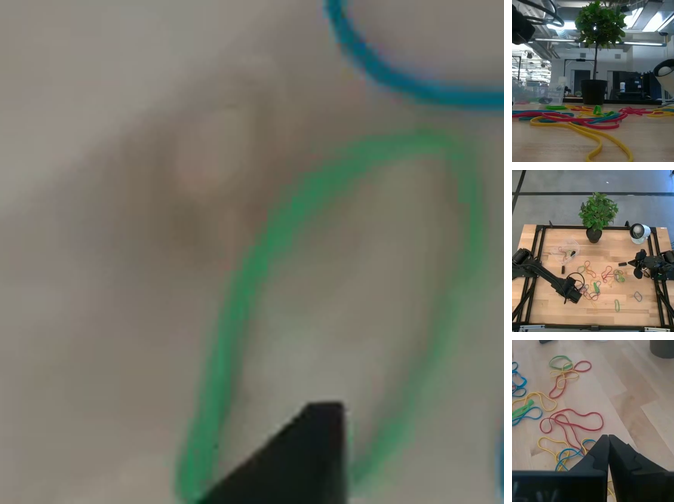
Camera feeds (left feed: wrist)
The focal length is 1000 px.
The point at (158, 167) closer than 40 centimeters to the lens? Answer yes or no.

Yes.

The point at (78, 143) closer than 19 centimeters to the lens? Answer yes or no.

Yes.

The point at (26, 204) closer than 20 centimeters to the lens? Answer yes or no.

Yes.

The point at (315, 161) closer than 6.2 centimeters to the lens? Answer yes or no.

No.

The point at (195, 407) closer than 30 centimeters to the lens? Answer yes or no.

Yes.

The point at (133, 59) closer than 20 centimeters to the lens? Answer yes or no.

Yes.

